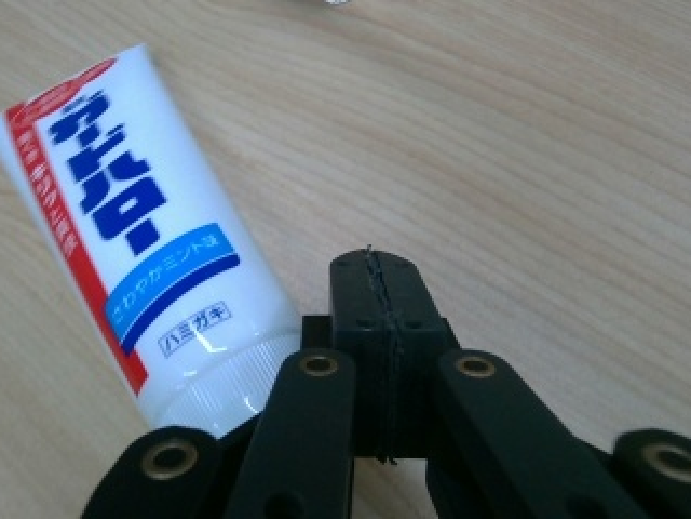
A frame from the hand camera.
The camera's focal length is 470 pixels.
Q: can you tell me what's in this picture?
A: a white, red and blue toothpaste tube with japanese writing lies on a light wood-grain surface, next to a closed black gripper.
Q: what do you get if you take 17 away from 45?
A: 45 minus 17 is 28.
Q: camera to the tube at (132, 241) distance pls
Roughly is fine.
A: 12 cm.
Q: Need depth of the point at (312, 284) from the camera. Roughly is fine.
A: 13 cm.
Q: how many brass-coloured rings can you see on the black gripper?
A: four rings
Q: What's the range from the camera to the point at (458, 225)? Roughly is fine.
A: 14 cm.
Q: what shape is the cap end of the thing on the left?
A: it's round, with fine ridges running along its side.
